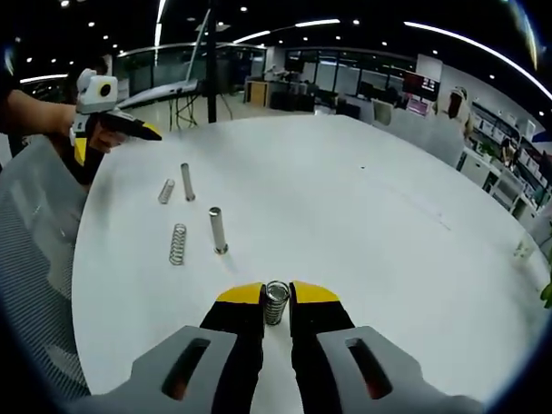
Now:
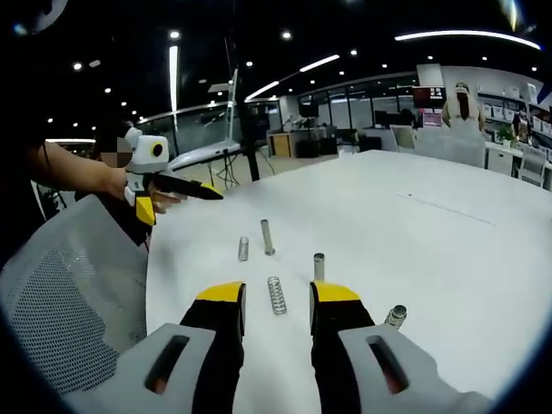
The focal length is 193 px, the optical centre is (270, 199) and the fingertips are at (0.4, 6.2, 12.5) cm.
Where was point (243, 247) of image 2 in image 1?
[166, 189]
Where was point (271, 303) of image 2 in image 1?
[170, 251]
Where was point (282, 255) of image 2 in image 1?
[201, 203]
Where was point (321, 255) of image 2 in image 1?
[218, 210]
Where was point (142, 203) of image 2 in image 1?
[78, 145]
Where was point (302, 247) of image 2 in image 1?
[220, 199]
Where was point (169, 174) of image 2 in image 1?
[116, 113]
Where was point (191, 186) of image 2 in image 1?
[133, 126]
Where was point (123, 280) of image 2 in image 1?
[63, 219]
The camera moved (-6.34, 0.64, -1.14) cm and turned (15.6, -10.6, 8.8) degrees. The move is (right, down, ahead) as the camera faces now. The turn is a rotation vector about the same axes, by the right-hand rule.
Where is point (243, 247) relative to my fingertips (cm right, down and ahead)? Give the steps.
In image 1: (166, 189)
Lens distortion: too large to triangulate
Depth by eye ~ 31.4 cm
Right of the camera ~ -4.5 cm
Down from the camera ~ 8.0 cm
Offset = (right, down, depth) - fingertips = (-4.5, 8.0, 31.4) - (0.4, 6.2, 12.5) = (-4.9, 1.8, 18.9) cm
Is that point where the fingertips would close? no
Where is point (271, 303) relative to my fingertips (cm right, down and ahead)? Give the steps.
In image 1: (170, 251)
Lens distortion: too large to triangulate
Depth by eye ~ 20.5 cm
Right of the camera ~ 0.1 cm
Down from the camera ~ 12.3 cm
Offset = (right, down, depth) - fingertips = (0.1, 12.3, 20.5) - (0.4, 6.2, 12.5) = (-0.3, 6.1, 8.0) cm
Is that point where the fingertips would close? no
